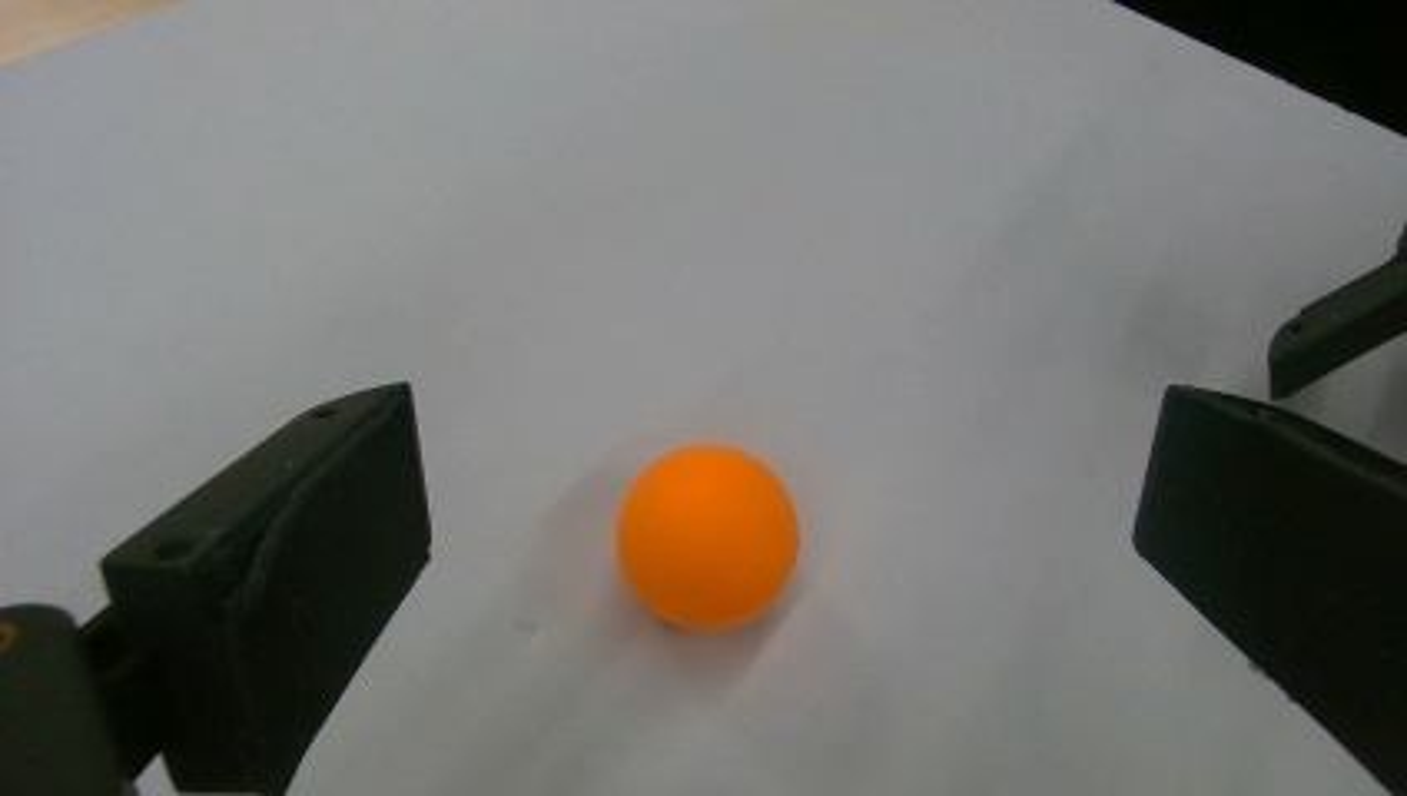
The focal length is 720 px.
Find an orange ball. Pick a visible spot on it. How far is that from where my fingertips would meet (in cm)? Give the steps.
Where the fingertips would meet: pixel (768, 439), depth ≈ 11.2 cm
Orange ball: pixel (708, 535), depth ≈ 14.4 cm
Ahead = object depth - fingertip depth = 14.4 - 11.2 = 3.2 cm
Right of the fingertips ≈ -0.9 cm
Down from the fingertips ≈ 2.1 cm
Total distance = √(ahead² + right² + down²) = √(3.2² + (-0.9)² + 2.1²) = 3.9 cm
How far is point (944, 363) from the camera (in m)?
0.220
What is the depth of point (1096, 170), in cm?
28.0
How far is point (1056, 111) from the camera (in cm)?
29.7
